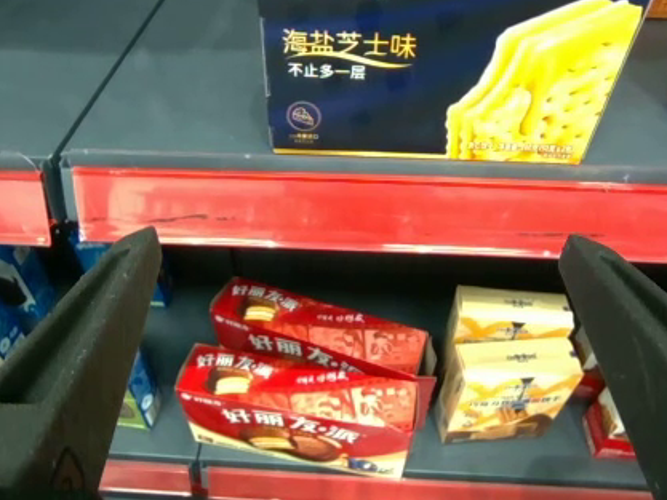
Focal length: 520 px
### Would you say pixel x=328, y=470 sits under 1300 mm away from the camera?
yes

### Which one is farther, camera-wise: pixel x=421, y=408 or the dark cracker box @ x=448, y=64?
That's pixel x=421, y=408.

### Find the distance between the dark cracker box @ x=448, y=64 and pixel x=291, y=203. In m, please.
Somewhere around 0.102 m.

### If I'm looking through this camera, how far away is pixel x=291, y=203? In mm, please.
Maybe 276 mm.

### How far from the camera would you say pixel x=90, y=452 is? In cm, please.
8.2 cm, roughly.

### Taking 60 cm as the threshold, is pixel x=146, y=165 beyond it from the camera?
no

